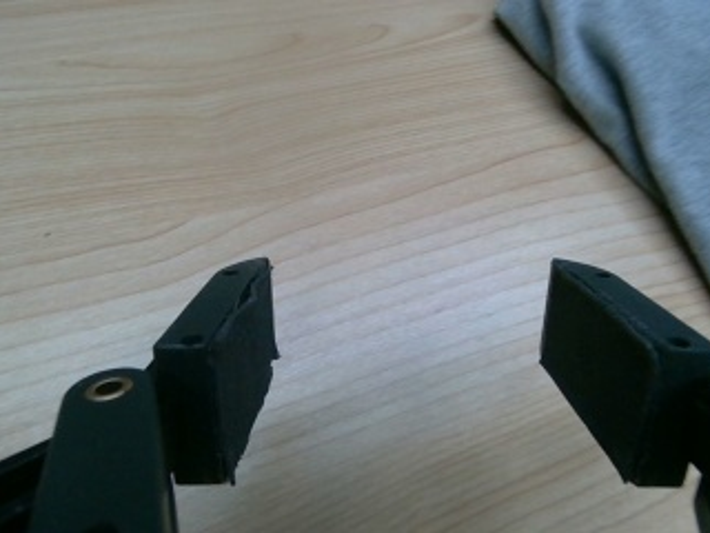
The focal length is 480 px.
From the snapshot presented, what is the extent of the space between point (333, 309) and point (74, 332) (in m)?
0.071

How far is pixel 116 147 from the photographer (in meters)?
0.170

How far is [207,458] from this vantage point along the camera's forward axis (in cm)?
6.9

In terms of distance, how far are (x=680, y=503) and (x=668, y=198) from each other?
0.102 m

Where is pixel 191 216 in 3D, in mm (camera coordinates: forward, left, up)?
(156, 52, 16)

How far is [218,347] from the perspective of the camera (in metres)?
0.068

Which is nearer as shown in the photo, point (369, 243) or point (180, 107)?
point (369, 243)

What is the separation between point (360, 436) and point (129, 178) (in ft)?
0.373

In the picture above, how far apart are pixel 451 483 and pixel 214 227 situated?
0.101 m

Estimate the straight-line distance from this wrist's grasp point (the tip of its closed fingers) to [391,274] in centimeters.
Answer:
3.6

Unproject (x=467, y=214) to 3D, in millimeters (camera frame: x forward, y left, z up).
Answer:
(165, -38, 18)

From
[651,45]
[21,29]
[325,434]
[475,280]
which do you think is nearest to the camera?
[325,434]

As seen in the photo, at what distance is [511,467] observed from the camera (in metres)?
0.119

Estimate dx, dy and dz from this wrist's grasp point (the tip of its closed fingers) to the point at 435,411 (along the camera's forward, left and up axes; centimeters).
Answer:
(1.2, -1.0, -3.0)

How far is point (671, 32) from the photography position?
0.185 meters

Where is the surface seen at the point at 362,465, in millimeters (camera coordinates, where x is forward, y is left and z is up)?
(117, -2, -48)

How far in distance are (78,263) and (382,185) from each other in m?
0.099

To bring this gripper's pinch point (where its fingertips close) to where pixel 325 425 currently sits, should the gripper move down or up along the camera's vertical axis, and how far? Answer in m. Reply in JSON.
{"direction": "down", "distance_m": 0.032}

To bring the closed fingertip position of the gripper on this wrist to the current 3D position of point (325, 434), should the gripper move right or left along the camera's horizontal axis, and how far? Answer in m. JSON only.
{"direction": "left", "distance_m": 0.019}

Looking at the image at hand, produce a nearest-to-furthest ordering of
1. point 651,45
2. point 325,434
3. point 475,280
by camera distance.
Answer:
point 325,434, point 475,280, point 651,45

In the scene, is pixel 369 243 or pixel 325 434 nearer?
pixel 325 434

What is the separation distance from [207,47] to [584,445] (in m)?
0.205

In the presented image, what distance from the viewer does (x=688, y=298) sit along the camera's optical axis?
152 millimetres

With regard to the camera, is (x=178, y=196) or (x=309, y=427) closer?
(x=309, y=427)

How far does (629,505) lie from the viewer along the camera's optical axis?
116mm

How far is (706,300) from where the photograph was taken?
0.152m

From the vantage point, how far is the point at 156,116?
0.181 meters
